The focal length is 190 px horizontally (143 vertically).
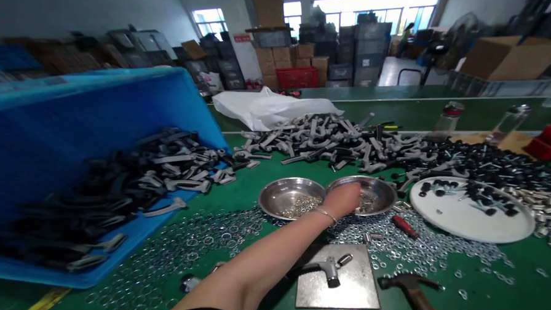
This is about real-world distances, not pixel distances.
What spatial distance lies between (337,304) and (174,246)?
0.41 metres

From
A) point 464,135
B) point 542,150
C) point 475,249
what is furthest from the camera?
point 464,135

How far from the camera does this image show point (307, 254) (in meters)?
0.37

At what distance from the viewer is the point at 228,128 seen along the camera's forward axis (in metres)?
1.42

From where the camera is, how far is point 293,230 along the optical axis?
27.8 centimetres

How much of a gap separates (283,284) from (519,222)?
0.59 metres

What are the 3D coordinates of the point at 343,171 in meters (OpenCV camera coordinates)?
(0.254, 0.077, 0.678)

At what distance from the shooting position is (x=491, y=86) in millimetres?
1096

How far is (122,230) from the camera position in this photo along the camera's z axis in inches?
21.09

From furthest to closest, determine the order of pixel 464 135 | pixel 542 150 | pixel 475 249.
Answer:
1. pixel 464 135
2. pixel 542 150
3. pixel 475 249

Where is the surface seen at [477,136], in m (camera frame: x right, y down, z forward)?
(0.878, -0.122, 0.724)

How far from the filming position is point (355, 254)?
347 millimetres

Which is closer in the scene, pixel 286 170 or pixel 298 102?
pixel 286 170

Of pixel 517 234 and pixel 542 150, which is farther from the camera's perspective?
pixel 542 150

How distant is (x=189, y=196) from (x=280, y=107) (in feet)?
2.15

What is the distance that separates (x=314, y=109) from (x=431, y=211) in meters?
0.86

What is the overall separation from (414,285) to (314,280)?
18.3 cm

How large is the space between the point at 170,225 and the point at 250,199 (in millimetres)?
228

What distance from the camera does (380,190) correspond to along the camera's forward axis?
18.39 inches

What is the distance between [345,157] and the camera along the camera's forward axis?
2.286ft

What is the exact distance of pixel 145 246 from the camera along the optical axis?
491 mm

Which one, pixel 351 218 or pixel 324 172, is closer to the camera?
pixel 351 218

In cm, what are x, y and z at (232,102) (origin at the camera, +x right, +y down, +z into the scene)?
(-21.0, -35.7, 116.7)
